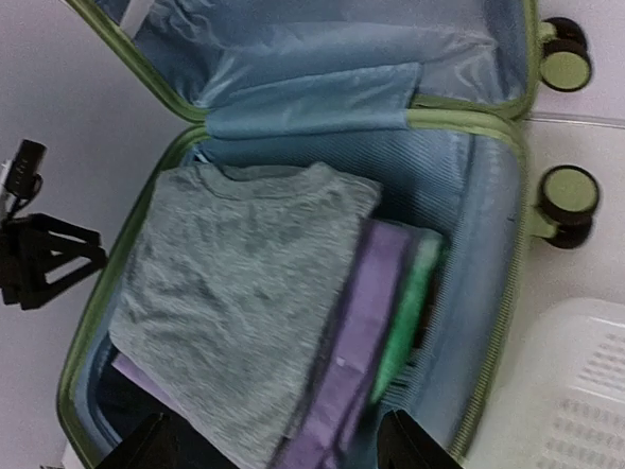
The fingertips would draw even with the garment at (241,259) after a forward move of 17.1 cm.
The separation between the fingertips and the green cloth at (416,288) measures 19.9 cm.
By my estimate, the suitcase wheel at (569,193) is 22.3 cm from the camera.
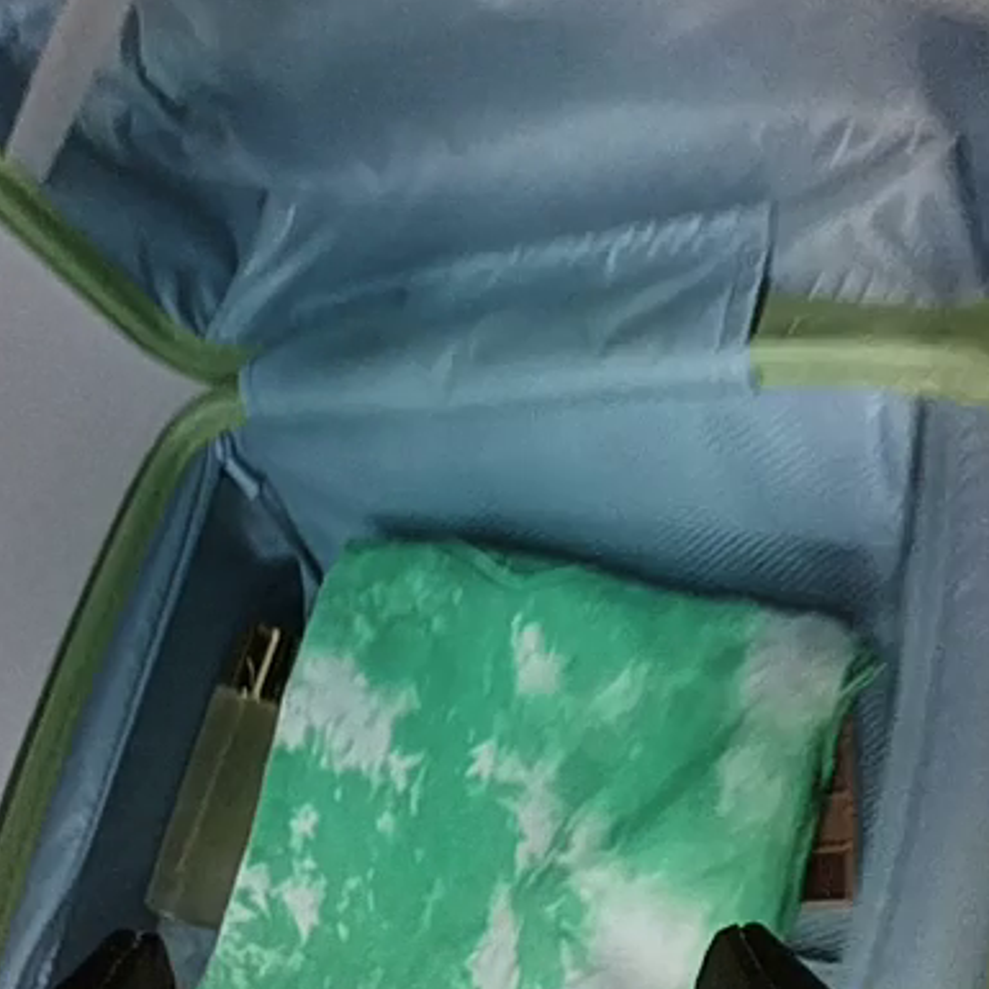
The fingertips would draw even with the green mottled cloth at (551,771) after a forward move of 17.6 cm.
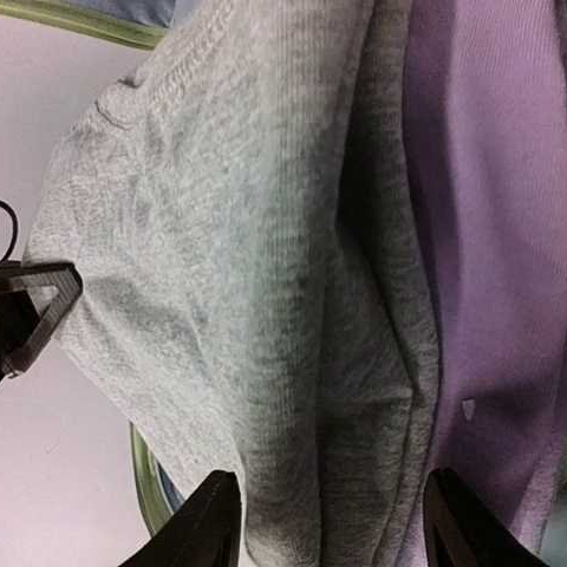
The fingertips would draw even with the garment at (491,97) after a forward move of 1.3 cm.
